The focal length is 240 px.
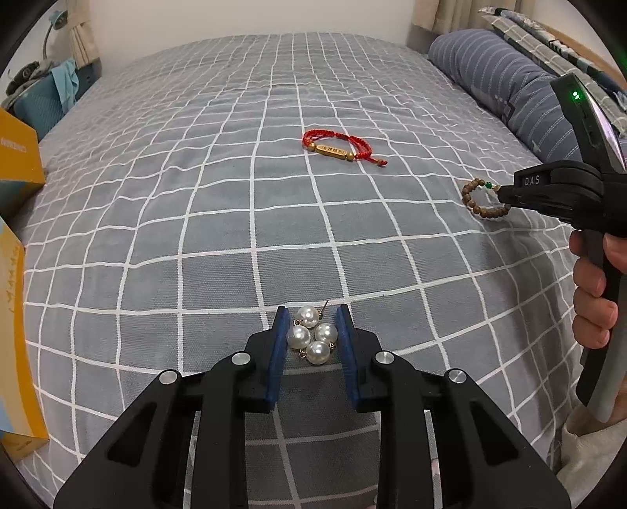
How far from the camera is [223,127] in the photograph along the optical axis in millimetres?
254

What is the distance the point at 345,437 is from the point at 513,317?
0.504ft

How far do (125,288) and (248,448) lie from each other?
12.6cm

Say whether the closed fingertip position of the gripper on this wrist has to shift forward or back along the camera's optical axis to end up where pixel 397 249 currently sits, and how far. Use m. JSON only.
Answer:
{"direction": "forward", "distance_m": 0.026}

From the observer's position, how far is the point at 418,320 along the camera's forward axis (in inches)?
5.15

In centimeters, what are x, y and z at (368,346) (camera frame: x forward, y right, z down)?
(8.5, 2.2, 3.4)

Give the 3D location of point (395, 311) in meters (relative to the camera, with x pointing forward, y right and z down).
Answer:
(0.133, 0.049, 0.032)

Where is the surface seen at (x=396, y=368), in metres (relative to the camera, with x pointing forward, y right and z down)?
(0.070, 0.028, 0.037)

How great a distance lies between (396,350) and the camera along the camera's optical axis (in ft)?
0.396

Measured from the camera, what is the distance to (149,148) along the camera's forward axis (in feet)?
0.740

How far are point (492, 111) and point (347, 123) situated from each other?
0.642 m

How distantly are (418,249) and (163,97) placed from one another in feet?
1.875

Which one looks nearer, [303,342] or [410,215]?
[303,342]

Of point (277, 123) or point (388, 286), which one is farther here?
point (277, 123)

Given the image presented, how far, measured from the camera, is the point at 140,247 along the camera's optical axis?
145 millimetres

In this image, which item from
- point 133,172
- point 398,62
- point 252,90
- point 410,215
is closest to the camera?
point 410,215

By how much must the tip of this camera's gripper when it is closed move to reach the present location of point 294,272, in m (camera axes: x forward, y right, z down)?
(0.011, -0.010, -0.026)

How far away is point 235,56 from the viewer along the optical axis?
531 mm

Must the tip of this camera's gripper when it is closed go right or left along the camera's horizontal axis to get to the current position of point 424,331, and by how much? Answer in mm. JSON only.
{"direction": "right", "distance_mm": 68}

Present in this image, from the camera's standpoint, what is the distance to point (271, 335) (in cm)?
9.2

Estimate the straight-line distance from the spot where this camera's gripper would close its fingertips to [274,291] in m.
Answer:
0.026

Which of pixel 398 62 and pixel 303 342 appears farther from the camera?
pixel 398 62

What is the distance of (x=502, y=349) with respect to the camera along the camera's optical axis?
0.398ft

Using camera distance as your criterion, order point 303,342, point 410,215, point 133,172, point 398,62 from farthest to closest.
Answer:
point 398,62
point 133,172
point 410,215
point 303,342

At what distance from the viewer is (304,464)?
0.281ft

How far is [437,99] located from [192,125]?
543 mm

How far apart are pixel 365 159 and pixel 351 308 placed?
0.506 feet
